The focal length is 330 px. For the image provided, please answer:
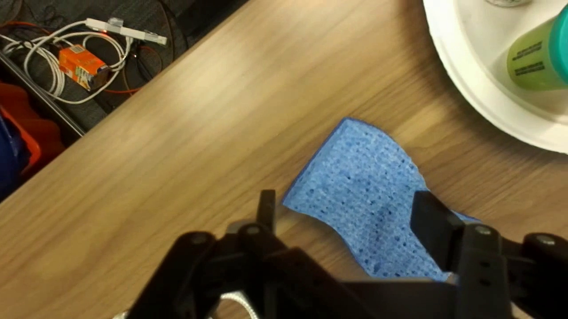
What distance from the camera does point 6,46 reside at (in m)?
1.183

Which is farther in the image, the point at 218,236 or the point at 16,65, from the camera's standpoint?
the point at 16,65

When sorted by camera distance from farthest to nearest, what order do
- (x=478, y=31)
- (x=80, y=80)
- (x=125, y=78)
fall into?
(x=125, y=78) → (x=80, y=80) → (x=478, y=31)

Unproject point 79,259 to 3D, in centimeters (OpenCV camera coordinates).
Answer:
(-13.8, 6.6, 21.9)

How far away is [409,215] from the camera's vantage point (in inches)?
7.62

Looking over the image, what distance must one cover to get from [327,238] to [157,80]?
0.149 m

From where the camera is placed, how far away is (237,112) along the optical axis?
0.206 metres

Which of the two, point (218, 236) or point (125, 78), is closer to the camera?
point (218, 236)

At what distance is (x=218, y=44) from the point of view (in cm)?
20.0

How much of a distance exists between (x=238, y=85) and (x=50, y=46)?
4.388ft

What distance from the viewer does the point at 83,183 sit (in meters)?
0.211

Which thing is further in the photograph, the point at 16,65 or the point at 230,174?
the point at 16,65

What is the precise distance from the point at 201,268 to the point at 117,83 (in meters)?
1.324

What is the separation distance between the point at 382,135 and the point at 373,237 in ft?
0.202

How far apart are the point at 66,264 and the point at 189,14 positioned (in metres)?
1.164

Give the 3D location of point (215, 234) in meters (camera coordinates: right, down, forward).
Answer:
(-0.047, 0.049, 0.217)

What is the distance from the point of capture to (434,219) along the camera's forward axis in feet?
0.464

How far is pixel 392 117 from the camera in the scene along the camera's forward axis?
0.207 m

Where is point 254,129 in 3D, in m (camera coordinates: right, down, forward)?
(-0.020, -0.021, 0.207)

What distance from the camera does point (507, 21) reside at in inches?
7.72

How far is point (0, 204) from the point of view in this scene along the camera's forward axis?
21.4 centimetres

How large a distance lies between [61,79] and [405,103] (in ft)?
4.449

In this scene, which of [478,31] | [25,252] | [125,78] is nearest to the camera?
[478,31]
